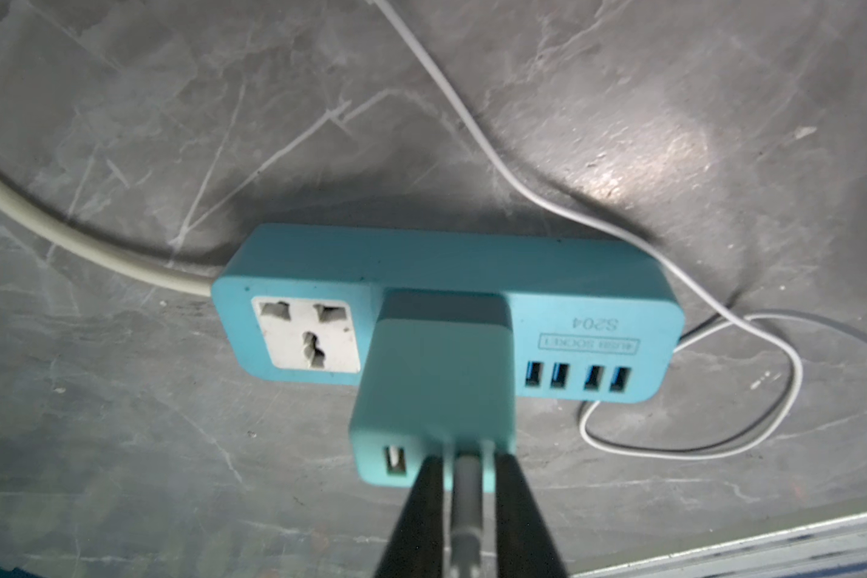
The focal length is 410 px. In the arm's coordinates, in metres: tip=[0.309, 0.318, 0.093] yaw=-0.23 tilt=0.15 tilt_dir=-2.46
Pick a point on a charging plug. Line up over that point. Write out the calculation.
Charging plug: at (434, 402)
Going straight down, the gripper lands at: (461, 478)
Error right in the image: about -0.008 m
Error up in the image: about 0.011 m
Image right, in the arm's axes = (cos(yaw), sin(yaw)) = (cos(-0.23), sin(-0.23)) = (0.974, -0.228)
Image up, in the arm's axes = (-sin(yaw), cos(yaw)) = (0.228, 0.974)
Move = error right * image right + error up * image up = -0.008 * (0.974, -0.228) + 0.011 * (0.228, 0.974) = (-0.005, 0.013) m
Target = tip + move = (0.309, 0.318) + (-0.005, 0.013) = (0.304, 0.331) m
Distance to move = sqrt((-0.005)^2 + 0.013^2) = 0.014 m
Lined up before moving (within 0.02 m)? 0.014 < 0.02, so yes
